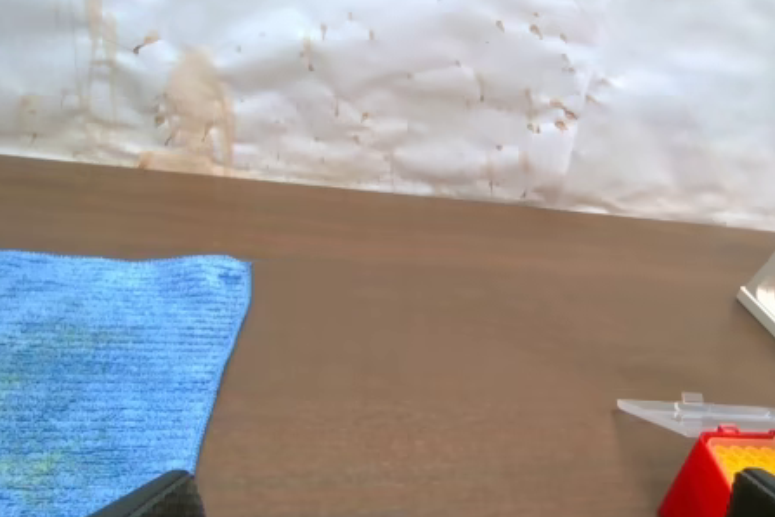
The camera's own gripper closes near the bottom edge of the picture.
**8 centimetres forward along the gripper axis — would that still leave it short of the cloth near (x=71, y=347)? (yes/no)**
Yes.

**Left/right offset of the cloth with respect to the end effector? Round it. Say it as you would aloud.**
Left twenty-four centimetres.

